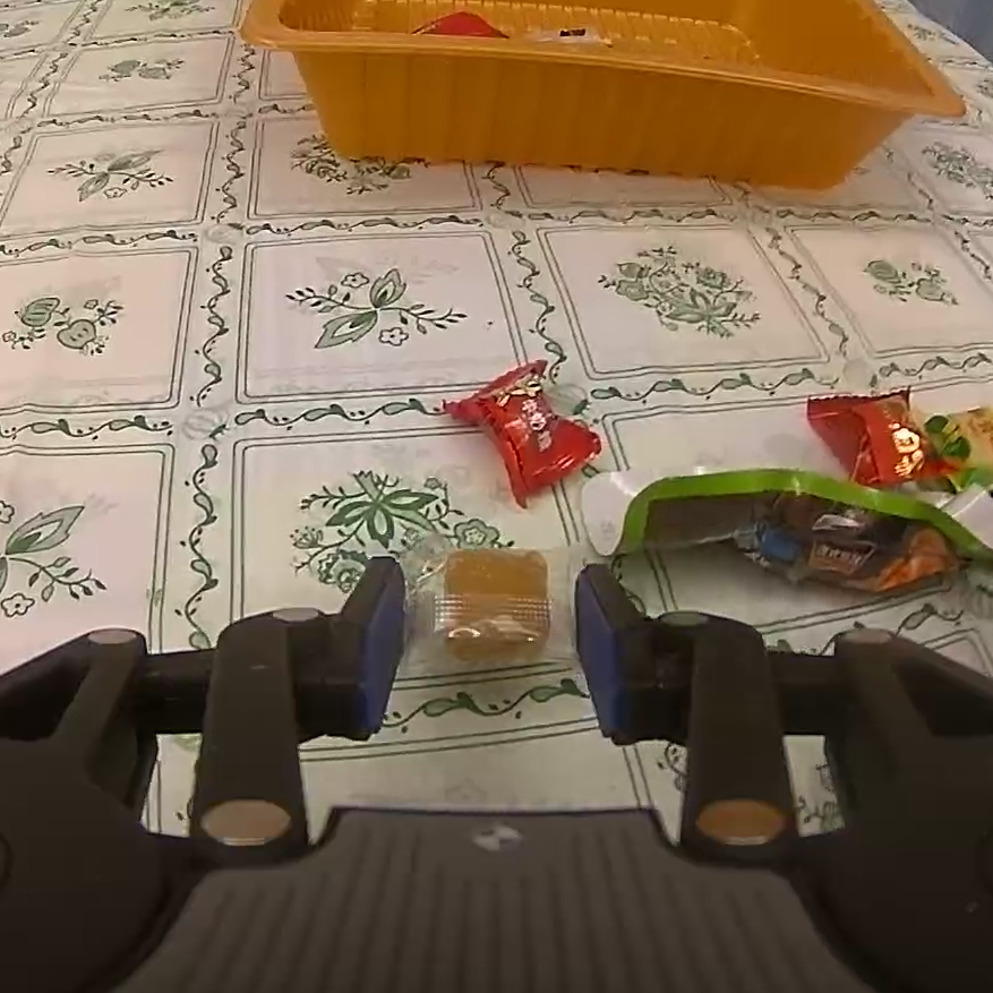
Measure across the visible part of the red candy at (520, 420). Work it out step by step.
Real span ≈ 3.1 cm
Opposite edges: (492, 382), (562, 478)
Span in pixels = sqrt((562 - 492)^2 + (478 - 382)^2) = 119 px
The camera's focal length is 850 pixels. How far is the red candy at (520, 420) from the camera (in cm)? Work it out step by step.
Distance from the camera = focal length * real span / span in pixels = 850 * 3.1 / 119 = 22.1 cm
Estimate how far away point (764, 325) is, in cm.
26.6
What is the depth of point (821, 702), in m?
0.088
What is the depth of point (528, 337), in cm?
25.2
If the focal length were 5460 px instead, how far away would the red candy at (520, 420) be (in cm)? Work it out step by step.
Distance from the camera = focal length * real span / span in pixels = 5460 * 3.1 / 119 = 142.2 cm
